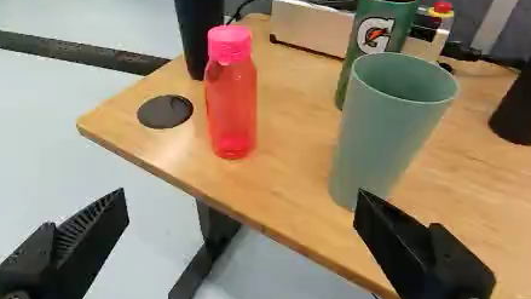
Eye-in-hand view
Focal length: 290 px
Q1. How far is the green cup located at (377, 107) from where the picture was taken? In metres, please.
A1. Depth: 0.241 metres.

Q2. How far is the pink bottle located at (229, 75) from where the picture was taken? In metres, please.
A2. Depth: 0.322 metres.

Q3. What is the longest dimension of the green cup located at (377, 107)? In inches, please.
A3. Somewhere around 6.7 inches.

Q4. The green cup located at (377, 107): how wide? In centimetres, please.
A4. About 7.7 centimetres.

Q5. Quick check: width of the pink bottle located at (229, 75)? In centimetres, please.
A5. 6.0 centimetres, roughly.

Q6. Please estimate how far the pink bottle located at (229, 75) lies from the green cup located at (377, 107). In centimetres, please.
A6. Around 15.7 centimetres, point to point.

